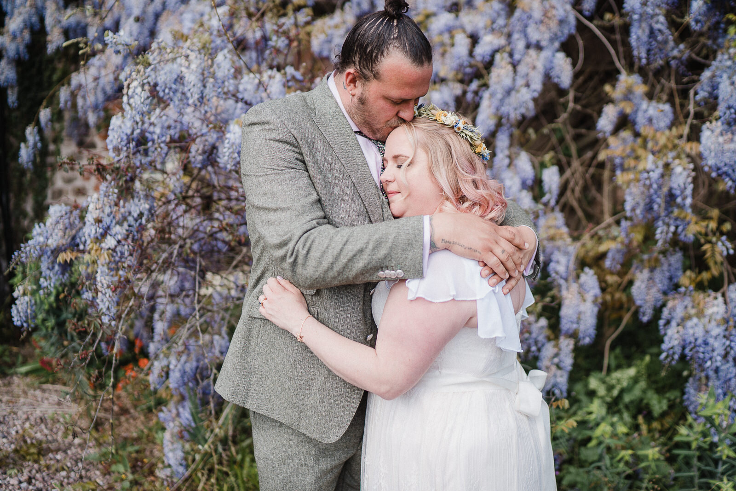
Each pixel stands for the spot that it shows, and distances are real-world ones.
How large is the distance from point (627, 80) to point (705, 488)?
215 cm

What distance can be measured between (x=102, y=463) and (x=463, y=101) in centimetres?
294

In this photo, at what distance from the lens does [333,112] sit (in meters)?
1.48

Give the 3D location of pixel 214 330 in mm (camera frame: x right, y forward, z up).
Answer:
(-851, 2699, -469)

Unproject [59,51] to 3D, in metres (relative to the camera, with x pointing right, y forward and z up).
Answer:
(-2.51, 3.96, 1.58)

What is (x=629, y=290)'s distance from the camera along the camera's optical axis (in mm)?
3637

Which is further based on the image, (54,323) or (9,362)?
(9,362)

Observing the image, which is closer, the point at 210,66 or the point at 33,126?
the point at 210,66

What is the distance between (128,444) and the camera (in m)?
3.01

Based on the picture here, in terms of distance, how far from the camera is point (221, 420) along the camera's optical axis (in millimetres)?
2475

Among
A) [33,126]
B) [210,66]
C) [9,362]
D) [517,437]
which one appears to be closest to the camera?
[517,437]

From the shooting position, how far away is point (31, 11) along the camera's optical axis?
11.2 feet

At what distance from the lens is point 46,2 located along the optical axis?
11.1 ft

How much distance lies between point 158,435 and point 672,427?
3052 mm

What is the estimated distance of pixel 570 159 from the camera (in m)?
4.02

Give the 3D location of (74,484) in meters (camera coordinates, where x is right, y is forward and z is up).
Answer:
(-1.53, 2.54, -1.25)

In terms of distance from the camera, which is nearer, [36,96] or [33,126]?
[33,126]

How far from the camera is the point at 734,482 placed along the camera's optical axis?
2131 millimetres

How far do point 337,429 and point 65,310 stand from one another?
8.11 ft

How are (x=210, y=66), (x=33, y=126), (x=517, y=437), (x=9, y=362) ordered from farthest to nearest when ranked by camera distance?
(x=9, y=362) > (x=33, y=126) > (x=210, y=66) > (x=517, y=437)

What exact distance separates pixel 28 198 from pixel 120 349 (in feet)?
6.71

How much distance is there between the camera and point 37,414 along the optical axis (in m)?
3.09

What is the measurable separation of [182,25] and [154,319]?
5.55 feet
